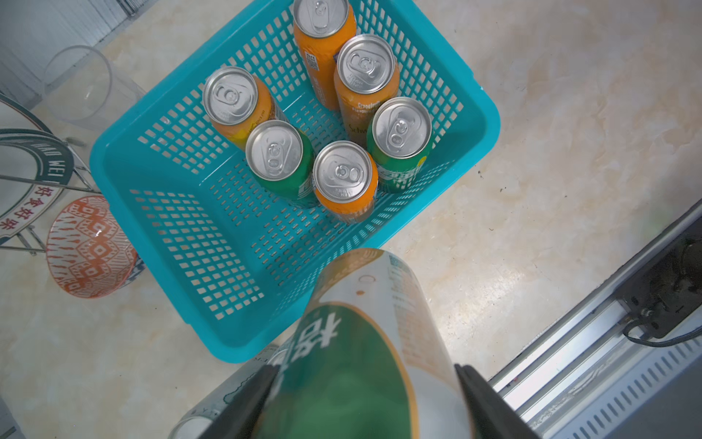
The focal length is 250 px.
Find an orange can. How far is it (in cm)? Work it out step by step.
Position in the image: (366, 74)
Edges: (336, 90), (397, 90)
Apparent size = 397 - 336 = 61 px
Actual size ≈ 6.0 cm
Depth = focal length × actual size / apparent size = 250 × 6.0 / 61 = 24.6 cm
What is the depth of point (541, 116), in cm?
33.3
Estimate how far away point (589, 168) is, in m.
0.327
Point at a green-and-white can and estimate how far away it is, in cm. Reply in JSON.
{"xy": [366, 368], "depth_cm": 6.8}
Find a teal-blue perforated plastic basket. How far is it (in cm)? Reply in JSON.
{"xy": [235, 252], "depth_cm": 32.7}
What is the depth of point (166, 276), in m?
0.239
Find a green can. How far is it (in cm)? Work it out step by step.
Position in the image: (400, 134)
Edges: (367, 144), (432, 144)
Apparent size = 432 - 367 = 65 px
Actual size ≈ 5.9 cm
Depth = focal length × actual size / apparent size = 250 × 5.9 / 65 = 22.7 cm
